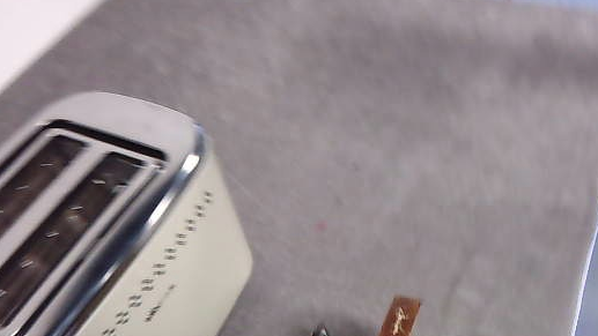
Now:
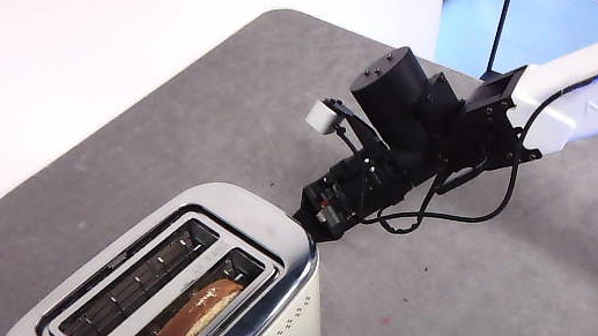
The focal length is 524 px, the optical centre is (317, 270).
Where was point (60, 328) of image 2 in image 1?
out of view
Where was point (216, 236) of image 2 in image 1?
[87, 147]
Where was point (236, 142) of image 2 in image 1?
[129, 88]
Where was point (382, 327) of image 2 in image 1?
[319, 234]
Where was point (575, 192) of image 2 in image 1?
[496, 56]
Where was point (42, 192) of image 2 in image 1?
out of view
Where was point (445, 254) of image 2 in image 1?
[373, 147]
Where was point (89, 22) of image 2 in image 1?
out of view
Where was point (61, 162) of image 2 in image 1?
out of view
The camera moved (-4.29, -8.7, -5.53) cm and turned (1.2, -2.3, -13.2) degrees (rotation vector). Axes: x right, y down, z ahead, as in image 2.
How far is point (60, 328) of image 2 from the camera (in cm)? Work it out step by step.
Match in image 1: out of view, so can't triangulate
Estimated depth ~ 40.2 cm
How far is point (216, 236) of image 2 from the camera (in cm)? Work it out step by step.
Match in image 1: (87, 147)
Lens distortion: small
Corrected for the turn = (87, 147) rotated by (-1.2, 2.3, 13.2) degrees = (145, 114)
Shift in y = 114 - 236 = -122 px
Pixels from centre = 114 - 270 = -156 px
Depth = (focal length * move down - pixels from centre * move ahead) / shift = (524 * (-8.7) - (-156) * (-5.53)) / (-122) = (-4558.8 - 862.68) / (-122) = -5421.48 / (-122) = 44.4 cm
